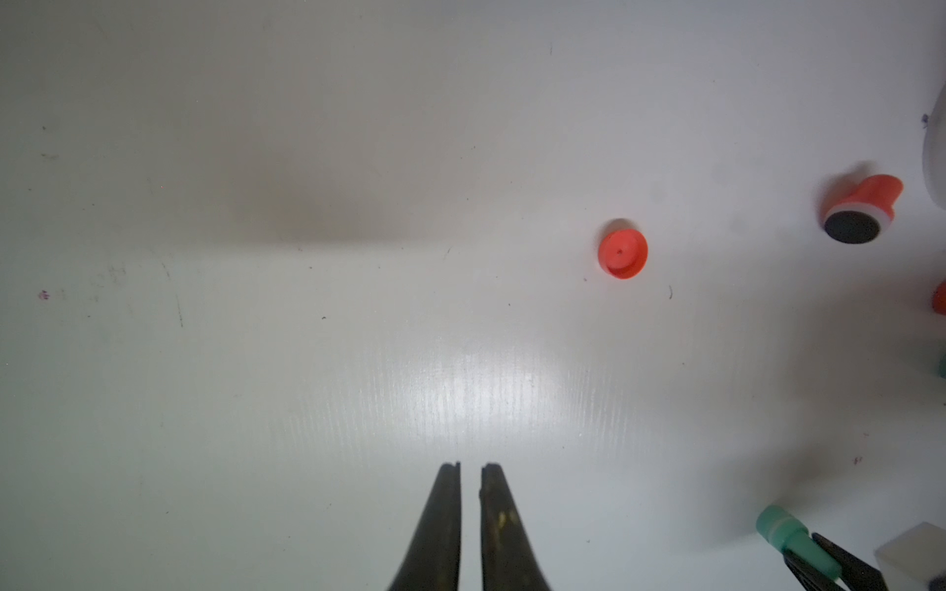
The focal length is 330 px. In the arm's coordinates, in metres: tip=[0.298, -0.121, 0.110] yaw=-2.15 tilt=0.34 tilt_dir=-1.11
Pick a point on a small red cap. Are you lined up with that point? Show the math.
Small red cap: pixel (622, 251)
Going straight down, the gripper lands at: (442, 356)
Offset right in the picture ≈ 0.103 m
Offset up in the picture ≈ 0.056 m
Picture right, in the arm's axes = (cos(yaw), sin(yaw)) = (cos(-2.15), sin(-2.15)) = (-0.547, -0.837)
Picture up, in the arm's axes = (-sin(yaw), cos(yaw)) = (0.837, -0.547)
Move = offset right * picture right + offset up * picture up = 0.103 * (-0.547, -0.837) + 0.056 * (0.837, -0.547) = (-0.009, -0.117) m
New position = tip + move = (0.298, -0.121) + (-0.009, -0.117) = (0.289, -0.238) m
Distance to move = sqrt((-0.009)^2 + (-0.117)^2) = 0.117 m
Lined up (within 0.02 m)? 0.117 >= 0.02, so no
